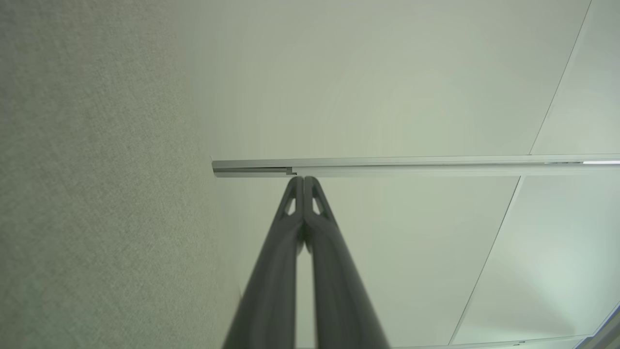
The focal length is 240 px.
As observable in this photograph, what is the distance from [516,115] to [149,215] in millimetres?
908

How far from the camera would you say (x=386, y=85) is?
64.2cm

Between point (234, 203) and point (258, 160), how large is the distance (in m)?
0.190

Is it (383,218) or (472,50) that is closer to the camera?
(472,50)

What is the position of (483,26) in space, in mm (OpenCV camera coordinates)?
(435, -350, 580)

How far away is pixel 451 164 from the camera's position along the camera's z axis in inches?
29.55

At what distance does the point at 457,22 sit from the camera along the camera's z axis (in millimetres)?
576

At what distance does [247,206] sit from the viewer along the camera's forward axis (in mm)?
809

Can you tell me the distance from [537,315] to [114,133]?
1.612 meters

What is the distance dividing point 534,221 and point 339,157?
2.505 ft

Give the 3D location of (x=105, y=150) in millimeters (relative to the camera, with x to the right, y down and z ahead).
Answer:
(-162, -12, 184)

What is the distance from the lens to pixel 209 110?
0.659 metres

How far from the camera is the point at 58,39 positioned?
0.481 ft

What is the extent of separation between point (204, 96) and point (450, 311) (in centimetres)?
135.2

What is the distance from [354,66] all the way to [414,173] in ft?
1.266

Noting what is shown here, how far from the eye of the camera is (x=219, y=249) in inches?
16.44

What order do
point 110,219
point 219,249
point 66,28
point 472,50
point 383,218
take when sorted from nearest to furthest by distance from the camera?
point 66,28 < point 110,219 < point 219,249 < point 472,50 < point 383,218

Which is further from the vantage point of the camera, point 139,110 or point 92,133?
point 139,110

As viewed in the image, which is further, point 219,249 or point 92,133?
point 219,249

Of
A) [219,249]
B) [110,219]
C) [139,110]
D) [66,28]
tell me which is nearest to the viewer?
[66,28]

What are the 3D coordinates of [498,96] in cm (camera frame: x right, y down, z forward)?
(53.3, -19.5, 65.8)

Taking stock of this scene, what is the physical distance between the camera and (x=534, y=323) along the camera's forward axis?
1.034 metres

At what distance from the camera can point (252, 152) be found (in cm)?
71.9
